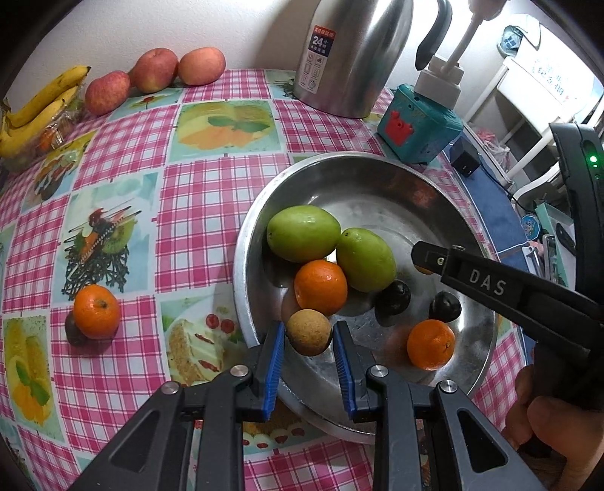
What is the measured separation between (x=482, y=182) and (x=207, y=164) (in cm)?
43.2

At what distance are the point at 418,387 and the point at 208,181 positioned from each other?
206mm

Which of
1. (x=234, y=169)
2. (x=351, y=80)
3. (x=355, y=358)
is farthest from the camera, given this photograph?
(x=351, y=80)

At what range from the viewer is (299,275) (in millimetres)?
141

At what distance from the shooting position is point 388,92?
35.1 centimetres

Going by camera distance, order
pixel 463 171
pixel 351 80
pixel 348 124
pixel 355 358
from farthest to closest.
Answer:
pixel 463 171 > pixel 348 124 > pixel 351 80 > pixel 355 358

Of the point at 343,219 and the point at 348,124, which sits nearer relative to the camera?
the point at 343,219

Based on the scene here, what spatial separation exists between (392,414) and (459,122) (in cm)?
30.8

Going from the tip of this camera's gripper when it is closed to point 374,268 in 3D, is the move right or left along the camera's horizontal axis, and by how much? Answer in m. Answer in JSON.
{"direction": "right", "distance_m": 0.044}

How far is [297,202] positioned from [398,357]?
5.66 inches

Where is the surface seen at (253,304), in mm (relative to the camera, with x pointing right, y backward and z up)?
(-29, -125, -21)

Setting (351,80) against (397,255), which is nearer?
(397,255)

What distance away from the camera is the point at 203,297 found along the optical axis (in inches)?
5.76

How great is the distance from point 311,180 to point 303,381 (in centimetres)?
14.6

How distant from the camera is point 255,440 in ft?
0.386

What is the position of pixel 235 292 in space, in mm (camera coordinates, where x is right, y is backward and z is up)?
(-38, -122, -14)

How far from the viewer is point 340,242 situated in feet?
0.472

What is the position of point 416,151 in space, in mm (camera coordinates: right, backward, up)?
(133, -232, 139)

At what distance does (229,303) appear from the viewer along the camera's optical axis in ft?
0.489

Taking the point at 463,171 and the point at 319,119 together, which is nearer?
the point at 319,119

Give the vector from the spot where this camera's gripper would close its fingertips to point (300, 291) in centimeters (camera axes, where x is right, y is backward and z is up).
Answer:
(-0.3, -0.8, 1.9)

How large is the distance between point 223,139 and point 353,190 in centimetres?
14.0

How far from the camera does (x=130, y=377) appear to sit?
4.39 inches

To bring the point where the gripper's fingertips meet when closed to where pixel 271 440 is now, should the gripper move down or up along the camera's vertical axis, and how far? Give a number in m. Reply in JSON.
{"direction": "down", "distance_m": 0.080}

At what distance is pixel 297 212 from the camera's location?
144 mm

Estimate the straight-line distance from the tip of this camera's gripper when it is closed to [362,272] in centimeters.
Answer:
4.9

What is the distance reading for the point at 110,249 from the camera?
0.138 metres
